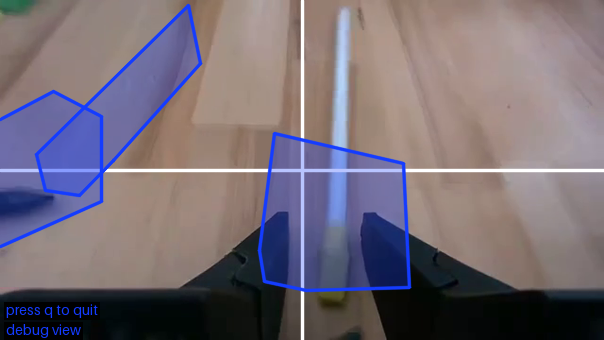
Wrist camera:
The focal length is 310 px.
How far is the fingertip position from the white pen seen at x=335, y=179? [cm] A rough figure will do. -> 2cm
